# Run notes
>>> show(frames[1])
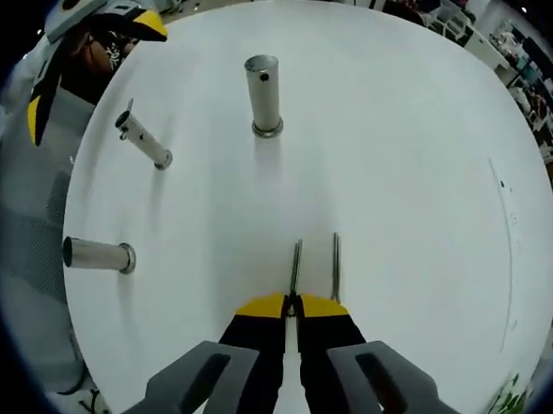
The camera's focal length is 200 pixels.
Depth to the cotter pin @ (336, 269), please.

Roughly 12 centimetres.

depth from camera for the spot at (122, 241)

Depth: 13 centimetres.

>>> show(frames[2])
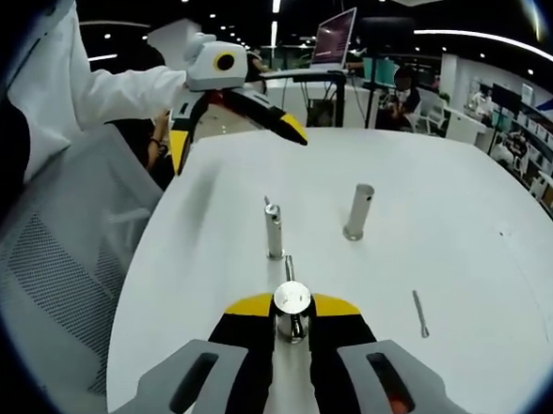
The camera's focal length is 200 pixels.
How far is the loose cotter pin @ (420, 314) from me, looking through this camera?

It's 13 centimetres away.

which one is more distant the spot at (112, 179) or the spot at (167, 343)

It would be the spot at (112, 179).

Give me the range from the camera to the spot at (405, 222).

About 23 centimetres from the camera.

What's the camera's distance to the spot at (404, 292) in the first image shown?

Estimated at 12 centimetres.

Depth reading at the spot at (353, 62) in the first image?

I'd say 18 centimetres.

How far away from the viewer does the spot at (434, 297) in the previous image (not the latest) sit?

It's roughly 11 centimetres from the lens.

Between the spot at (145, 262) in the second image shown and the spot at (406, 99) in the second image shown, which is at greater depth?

the spot at (406, 99) in the second image shown

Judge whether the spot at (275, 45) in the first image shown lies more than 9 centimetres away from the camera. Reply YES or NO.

YES

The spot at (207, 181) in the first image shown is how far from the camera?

The camera is 14 centimetres from the spot at (207, 181) in the first image shown.

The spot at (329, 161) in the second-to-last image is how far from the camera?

The camera is 14 centimetres from the spot at (329, 161) in the second-to-last image.

